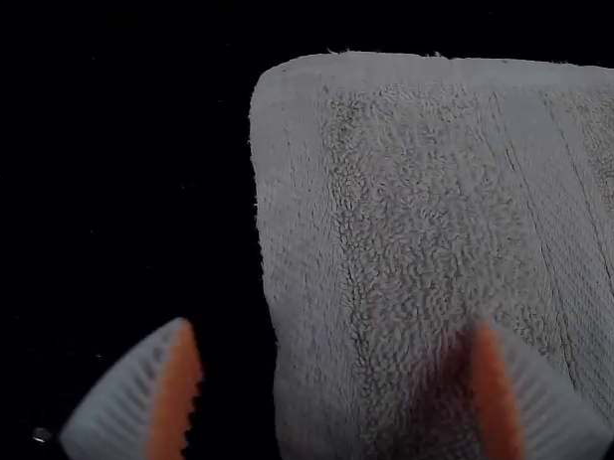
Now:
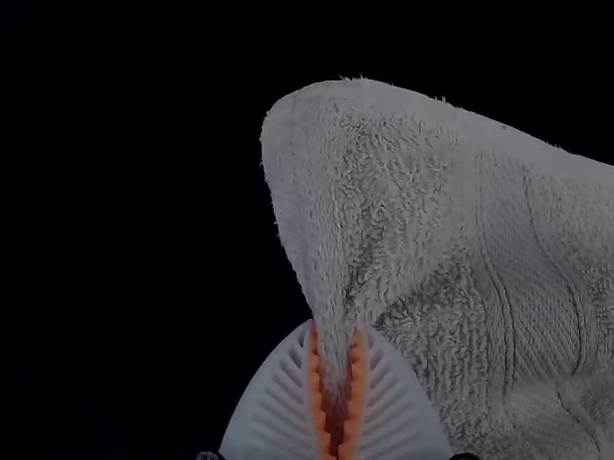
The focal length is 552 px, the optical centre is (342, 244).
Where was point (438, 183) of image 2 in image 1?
moved
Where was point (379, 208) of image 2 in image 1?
moved
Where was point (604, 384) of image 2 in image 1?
out of view
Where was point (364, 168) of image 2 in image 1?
moved
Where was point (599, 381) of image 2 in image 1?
out of view
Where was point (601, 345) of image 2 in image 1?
out of view
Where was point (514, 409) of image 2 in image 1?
out of view
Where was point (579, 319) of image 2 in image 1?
out of view
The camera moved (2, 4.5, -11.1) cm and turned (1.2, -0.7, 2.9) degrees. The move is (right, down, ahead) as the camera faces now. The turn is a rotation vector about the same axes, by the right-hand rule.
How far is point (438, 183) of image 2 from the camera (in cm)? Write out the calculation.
Match in image 1: it moved, so can't triangulate
Depth ≈ 15.5 cm
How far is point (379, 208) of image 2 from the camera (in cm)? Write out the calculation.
Match in image 1: it moved, so can't triangulate
Depth ≈ 15.0 cm
